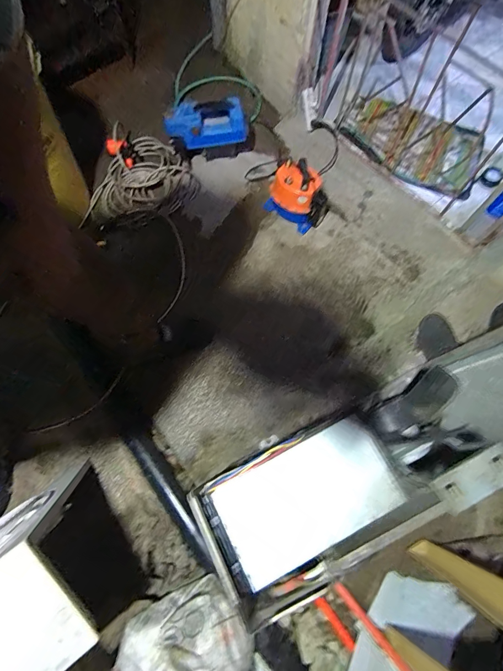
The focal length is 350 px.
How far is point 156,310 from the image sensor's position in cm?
123.7

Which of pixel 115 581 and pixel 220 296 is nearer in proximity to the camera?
pixel 115 581

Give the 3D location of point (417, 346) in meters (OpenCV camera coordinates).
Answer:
(0.568, 0.037, 1.185)

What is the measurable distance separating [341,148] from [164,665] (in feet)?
5.79

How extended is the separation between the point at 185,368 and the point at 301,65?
1.25 meters

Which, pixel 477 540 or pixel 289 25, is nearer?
pixel 477 540

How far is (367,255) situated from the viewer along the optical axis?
1.35m

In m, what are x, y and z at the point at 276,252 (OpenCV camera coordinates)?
(0.096, -0.325, 1.352)

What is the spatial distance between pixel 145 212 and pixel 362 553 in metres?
1.32

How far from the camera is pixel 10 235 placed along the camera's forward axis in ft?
3.62

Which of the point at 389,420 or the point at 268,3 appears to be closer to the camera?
the point at 389,420

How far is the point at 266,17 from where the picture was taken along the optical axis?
134.4 centimetres

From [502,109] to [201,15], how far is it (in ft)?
4.57

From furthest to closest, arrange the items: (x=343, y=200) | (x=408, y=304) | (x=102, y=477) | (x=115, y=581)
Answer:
(x=343, y=200), (x=408, y=304), (x=102, y=477), (x=115, y=581)

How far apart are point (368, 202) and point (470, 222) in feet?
1.24

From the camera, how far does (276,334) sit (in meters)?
1.27

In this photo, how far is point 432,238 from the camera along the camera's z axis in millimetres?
1337

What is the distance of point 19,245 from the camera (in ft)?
3.65

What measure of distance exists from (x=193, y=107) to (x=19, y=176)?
26.27 inches

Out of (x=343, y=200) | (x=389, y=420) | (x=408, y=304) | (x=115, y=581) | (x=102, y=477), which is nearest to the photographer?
(x=389, y=420)

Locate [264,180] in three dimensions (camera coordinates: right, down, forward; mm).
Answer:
(54, -650, 1451)

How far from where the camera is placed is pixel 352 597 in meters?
0.94

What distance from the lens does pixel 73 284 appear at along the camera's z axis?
3.825 ft
